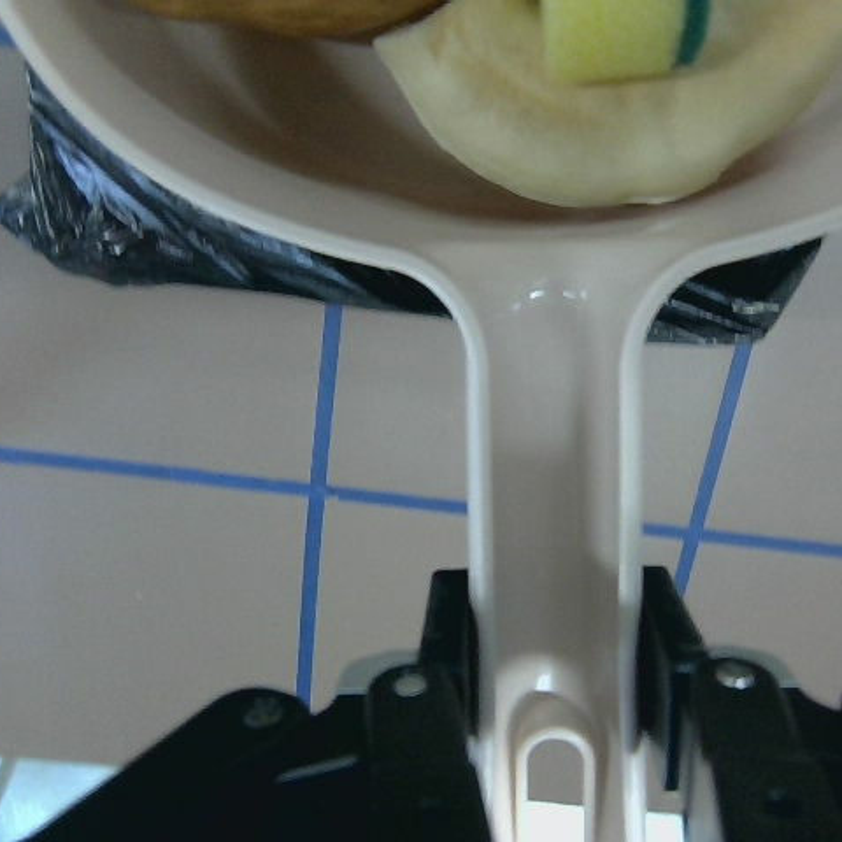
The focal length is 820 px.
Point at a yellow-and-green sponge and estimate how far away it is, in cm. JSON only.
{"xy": [620, 32], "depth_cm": 17.8}
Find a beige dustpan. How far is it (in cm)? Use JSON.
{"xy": [553, 439], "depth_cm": 15.8}
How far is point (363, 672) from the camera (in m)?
0.116
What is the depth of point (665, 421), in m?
0.466
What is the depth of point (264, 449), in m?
0.472
